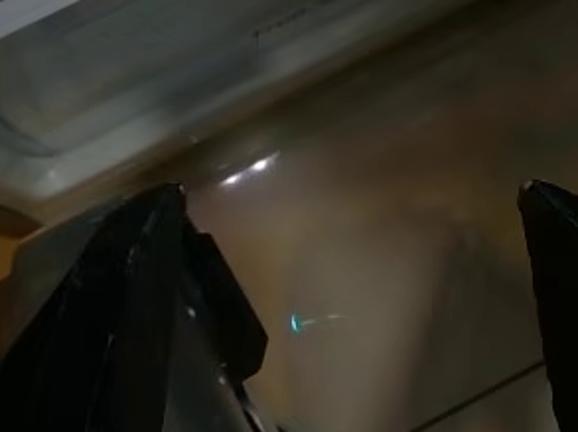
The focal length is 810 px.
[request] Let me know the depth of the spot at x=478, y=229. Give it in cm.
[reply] The depth of the spot at x=478, y=229 is 71.9cm.
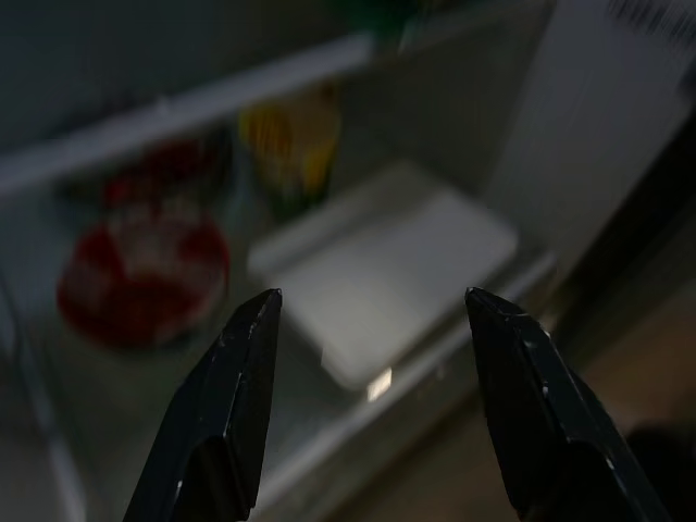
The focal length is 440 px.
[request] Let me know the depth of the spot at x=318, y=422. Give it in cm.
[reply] The depth of the spot at x=318, y=422 is 38.0cm.
